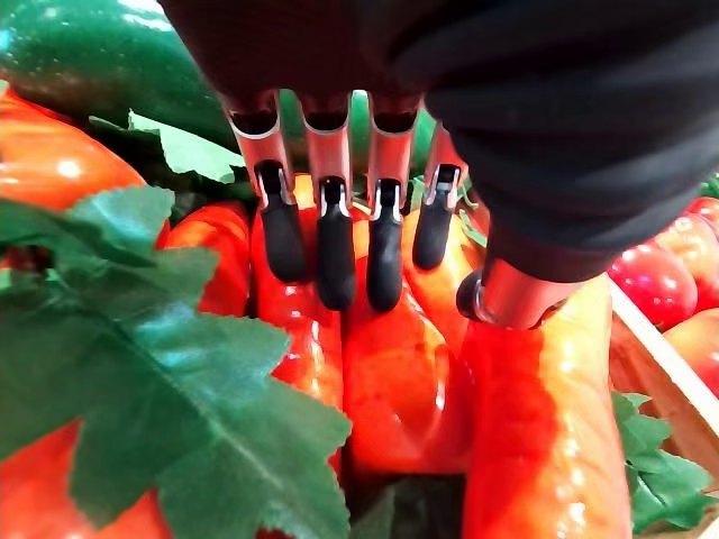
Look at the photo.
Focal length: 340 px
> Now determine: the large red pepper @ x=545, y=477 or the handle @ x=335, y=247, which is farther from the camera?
The handle
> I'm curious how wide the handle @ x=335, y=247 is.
0.011 metres
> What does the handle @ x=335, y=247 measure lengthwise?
0.046 metres
